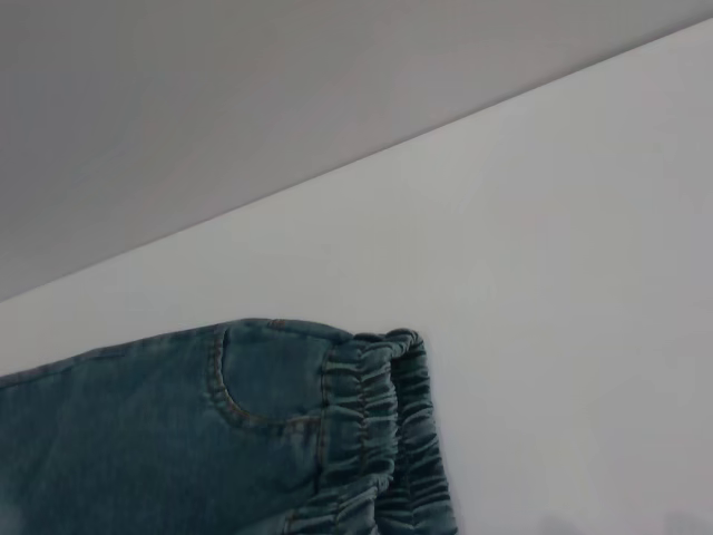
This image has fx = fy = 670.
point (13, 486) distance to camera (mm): 418
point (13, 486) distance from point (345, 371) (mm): 230
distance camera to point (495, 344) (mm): 358
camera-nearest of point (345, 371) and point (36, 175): point (345, 371)
